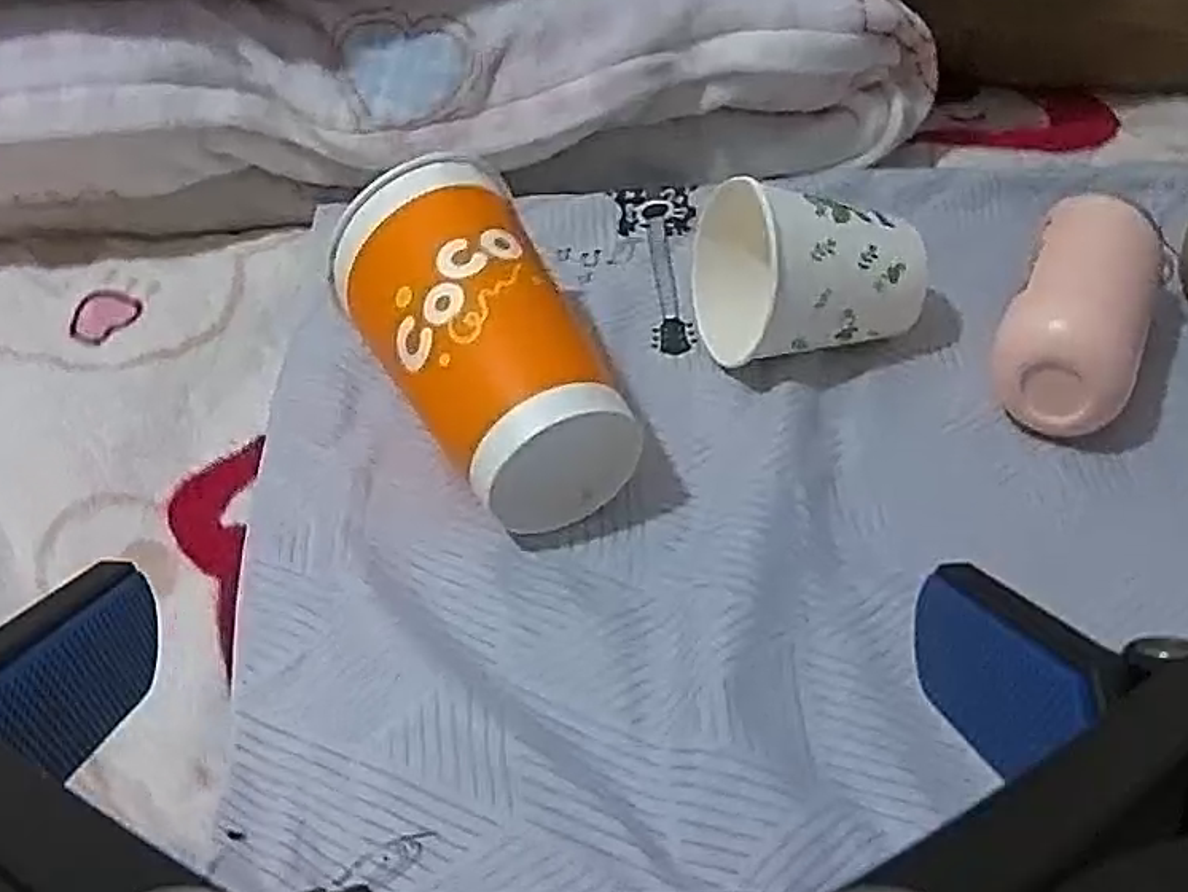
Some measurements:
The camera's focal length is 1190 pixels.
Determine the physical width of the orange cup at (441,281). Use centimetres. 6.7 centimetres
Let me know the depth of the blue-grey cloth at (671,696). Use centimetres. 35.6 centimetres
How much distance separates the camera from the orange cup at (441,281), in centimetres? 43.1 centimetres
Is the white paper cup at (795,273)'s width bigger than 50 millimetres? yes
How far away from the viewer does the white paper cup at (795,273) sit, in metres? 0.443 metres
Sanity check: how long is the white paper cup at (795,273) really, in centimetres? 9.7 centimetres
